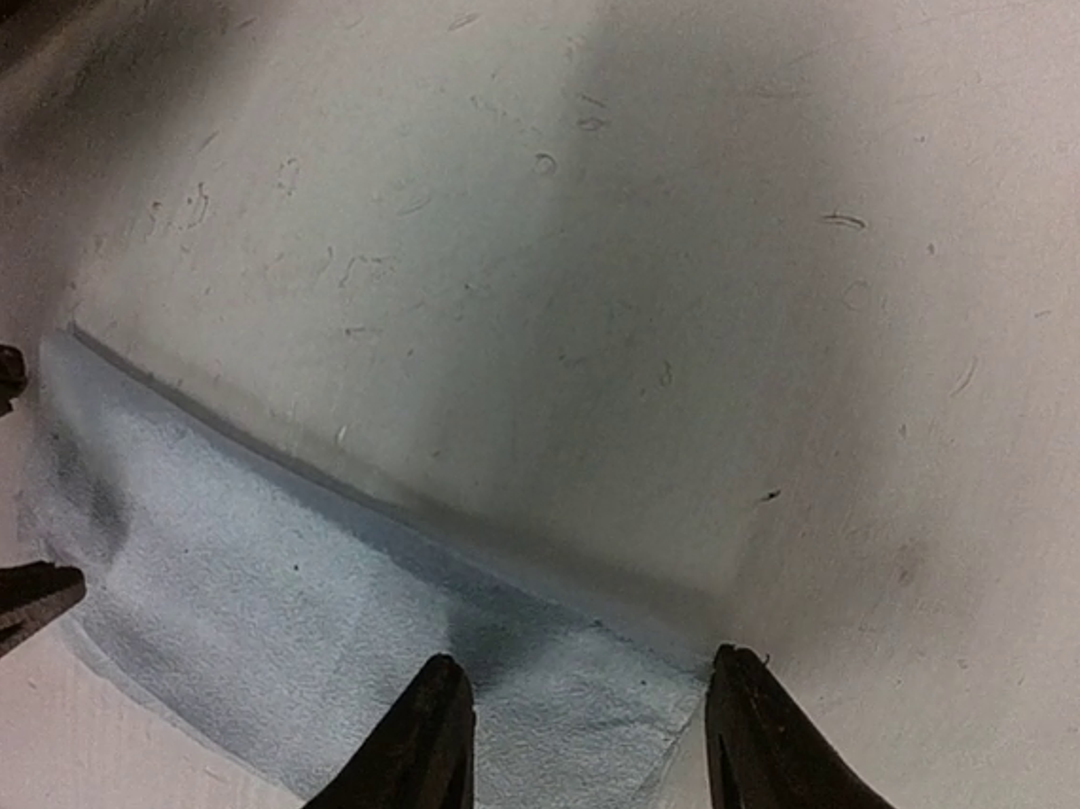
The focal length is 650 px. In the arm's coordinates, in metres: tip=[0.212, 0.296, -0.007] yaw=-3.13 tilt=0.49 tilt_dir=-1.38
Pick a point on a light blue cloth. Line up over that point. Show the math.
Light blue cloth: at (256, 607)
Spot straight below the gripper: (592, 673)
Offset right in the picture ≈ -0.062 m
Offset up in the picture ≈ 0.007 m
Picture right, in the arm's axes = (cos(yaw), sin(yaw)) = (cos(-3.13), sin(-3.13)) = (-1.000, -0.012)
Picture up, in the arm's axes = (-sin(yaw), cos(yaw)) = (0.012, -1.000)
Move = offset right * picture right + offset up * picture up = -0.062 * (-1.000, -0.012) + 0.007 * (0.012, -1.000) = (0.062, -0.006) m
Target = tip + move = (0.212, 0.296) + (0.062, -0.006) = (0.274, 0.290) m
Distance to move = sqrt(0.062^2 + (-0.006)^2) = 0.062 m
Lined up before moving (within 0.02 m)? 0.062 >= 0.02, so no
